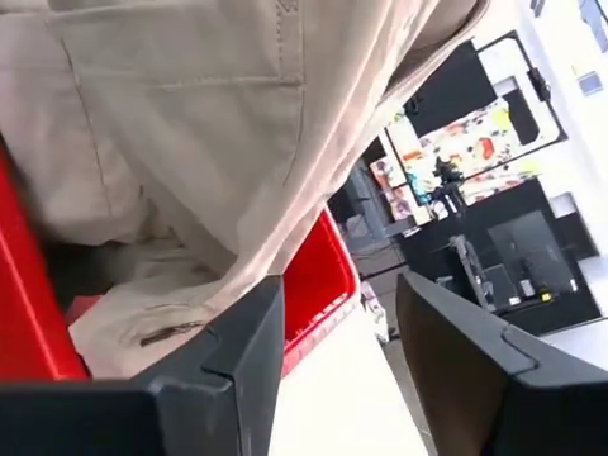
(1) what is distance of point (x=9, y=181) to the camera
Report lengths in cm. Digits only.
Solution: 25.3
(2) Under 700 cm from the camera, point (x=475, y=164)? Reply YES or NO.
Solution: YES
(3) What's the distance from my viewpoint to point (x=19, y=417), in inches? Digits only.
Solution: 1.4
